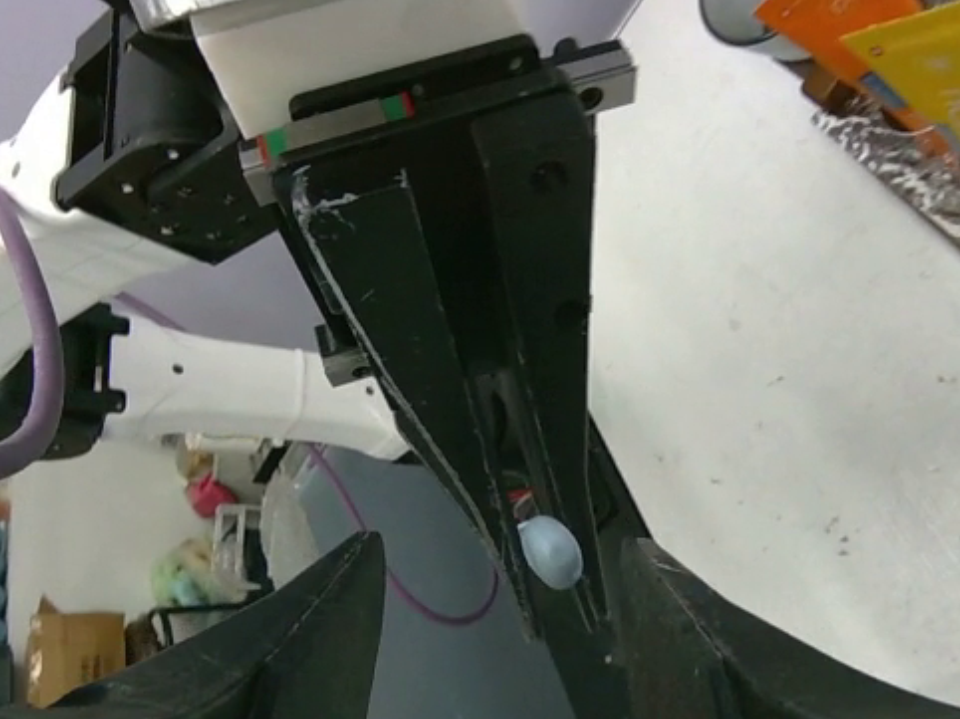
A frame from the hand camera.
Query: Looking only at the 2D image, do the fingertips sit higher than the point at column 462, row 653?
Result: Yes.
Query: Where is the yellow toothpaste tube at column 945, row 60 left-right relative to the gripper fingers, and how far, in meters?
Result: 0.148 m to the right, more or less.
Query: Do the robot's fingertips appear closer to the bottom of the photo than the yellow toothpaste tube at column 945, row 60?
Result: Yes.
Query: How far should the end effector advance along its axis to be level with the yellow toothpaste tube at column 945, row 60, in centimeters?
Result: Estimated 18.7 cm.
